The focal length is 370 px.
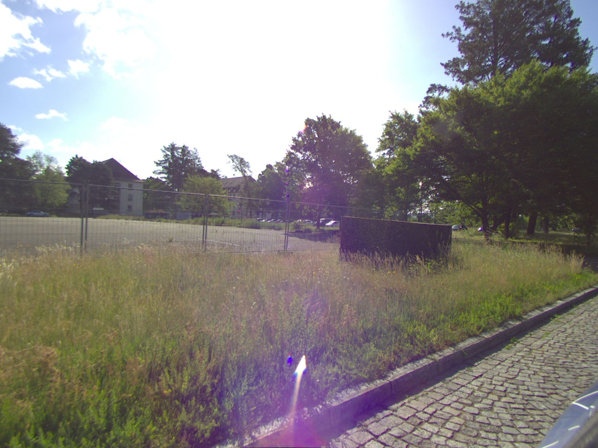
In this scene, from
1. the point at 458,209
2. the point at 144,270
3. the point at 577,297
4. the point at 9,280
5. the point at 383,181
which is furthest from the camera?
the point at 458,209

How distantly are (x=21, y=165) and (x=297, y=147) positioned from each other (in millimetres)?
71342

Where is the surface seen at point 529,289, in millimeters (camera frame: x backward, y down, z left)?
(-7447, 1224, -4508)

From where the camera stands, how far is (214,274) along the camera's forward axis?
6.12 metres

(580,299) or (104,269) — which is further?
(580,299)

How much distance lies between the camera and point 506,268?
7.98m

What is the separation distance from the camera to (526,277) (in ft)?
27.1

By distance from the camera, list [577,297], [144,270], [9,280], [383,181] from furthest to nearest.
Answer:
[383,181] → [577,297] → [144,270] → [9,280]

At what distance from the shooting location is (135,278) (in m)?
5.86

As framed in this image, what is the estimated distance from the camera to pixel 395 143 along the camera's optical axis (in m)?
29.8

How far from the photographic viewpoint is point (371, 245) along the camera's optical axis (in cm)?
855

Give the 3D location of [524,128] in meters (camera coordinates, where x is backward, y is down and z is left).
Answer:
(-21.66, -5.28, -12.88)

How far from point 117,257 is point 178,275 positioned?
118 centimetres

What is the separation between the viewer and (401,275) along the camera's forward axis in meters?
6.42

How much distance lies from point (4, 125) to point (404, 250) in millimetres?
95733

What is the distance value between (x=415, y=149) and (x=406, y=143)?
4145 mm

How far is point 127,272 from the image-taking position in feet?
20.1

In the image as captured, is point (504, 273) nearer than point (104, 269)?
No

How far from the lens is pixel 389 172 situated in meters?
26.8

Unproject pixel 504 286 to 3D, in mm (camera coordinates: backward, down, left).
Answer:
(-6936, 1108, -3749)

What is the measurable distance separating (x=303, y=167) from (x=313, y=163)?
171 inches

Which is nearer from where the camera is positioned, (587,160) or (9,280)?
(9,280)

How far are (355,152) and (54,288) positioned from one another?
1197 inches
